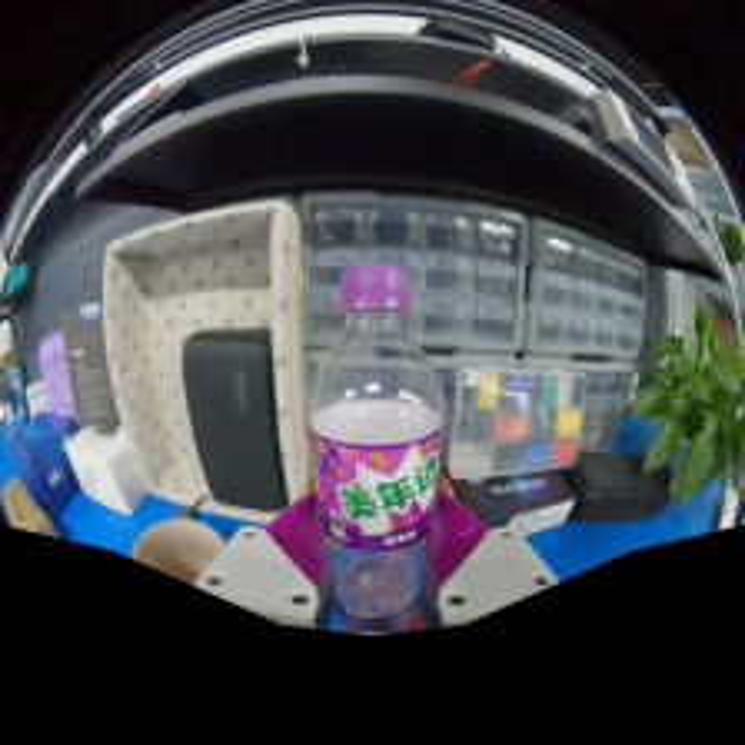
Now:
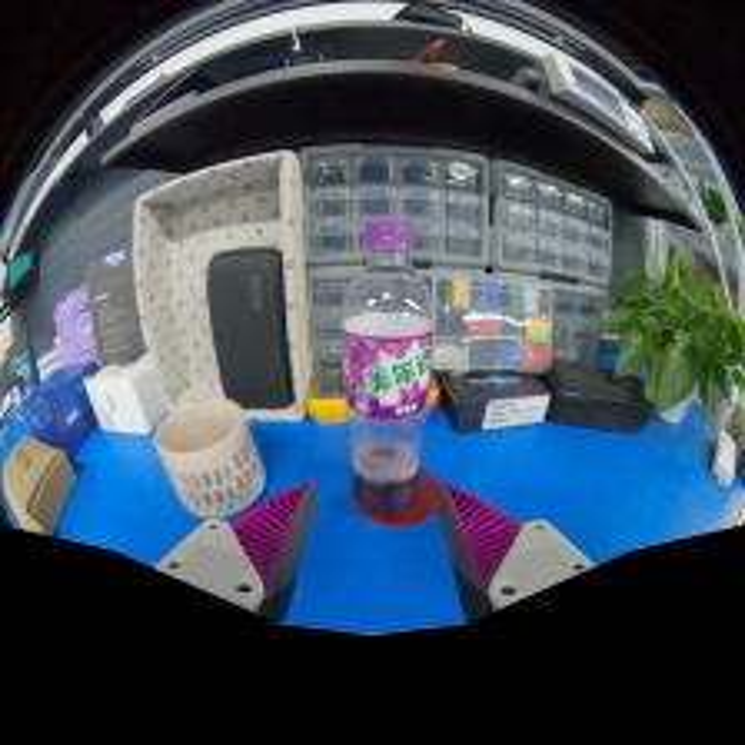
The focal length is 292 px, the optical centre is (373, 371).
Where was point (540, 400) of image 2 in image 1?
[564, 506]
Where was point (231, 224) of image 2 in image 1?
[214, 288]
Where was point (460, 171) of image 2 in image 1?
[495, 233]
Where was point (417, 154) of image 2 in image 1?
[445, 210]
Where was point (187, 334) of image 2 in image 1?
[169, 409]
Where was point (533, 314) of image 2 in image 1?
[565, 407]
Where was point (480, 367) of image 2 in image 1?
[503, 472]
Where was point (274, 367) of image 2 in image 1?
[264, 474]
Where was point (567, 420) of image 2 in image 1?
[588, 518]
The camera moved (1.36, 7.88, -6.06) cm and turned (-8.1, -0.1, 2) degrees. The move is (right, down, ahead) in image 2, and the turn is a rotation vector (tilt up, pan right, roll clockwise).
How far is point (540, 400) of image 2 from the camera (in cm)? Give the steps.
Match in image 1: (564, 506)
Lens distortion: too large to triangulate
Estimated depth ~ 34.9 cm
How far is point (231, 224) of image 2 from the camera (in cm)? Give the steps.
Match in image 1: (214, 288)
Lens distortion: too large to triangulate
Estimated depth ~ 34.2 cm
